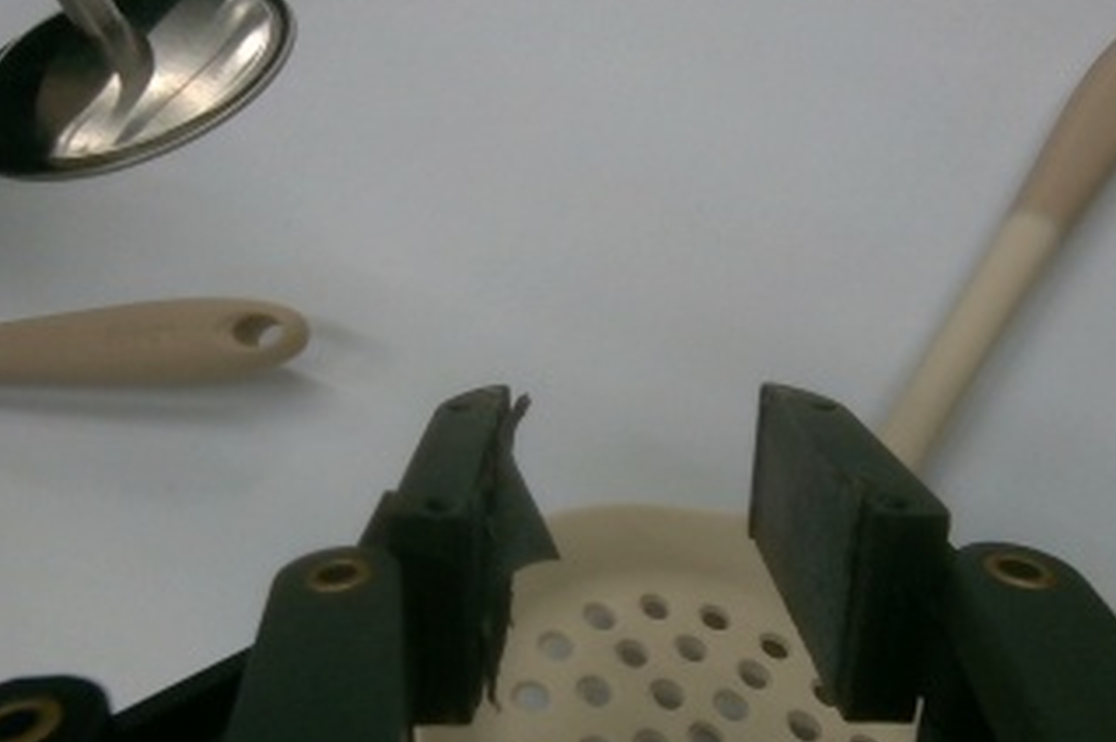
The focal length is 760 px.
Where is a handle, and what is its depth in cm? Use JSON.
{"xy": [176, 341], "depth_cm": 20.7}
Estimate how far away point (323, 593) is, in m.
0.068
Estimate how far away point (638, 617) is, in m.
0.151
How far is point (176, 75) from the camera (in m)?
0.312
